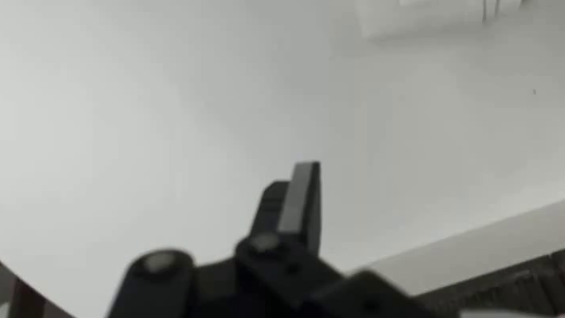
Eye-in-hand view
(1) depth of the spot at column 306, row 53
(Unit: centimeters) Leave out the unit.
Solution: 38.7
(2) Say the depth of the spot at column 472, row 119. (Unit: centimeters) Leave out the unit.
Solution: 41.5
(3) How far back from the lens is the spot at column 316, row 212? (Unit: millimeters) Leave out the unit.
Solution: 144
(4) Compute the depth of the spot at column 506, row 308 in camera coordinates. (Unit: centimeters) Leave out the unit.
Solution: 42.1
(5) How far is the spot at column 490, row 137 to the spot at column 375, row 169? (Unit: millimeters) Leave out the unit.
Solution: 91
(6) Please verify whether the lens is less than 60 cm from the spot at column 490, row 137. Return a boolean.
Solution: True
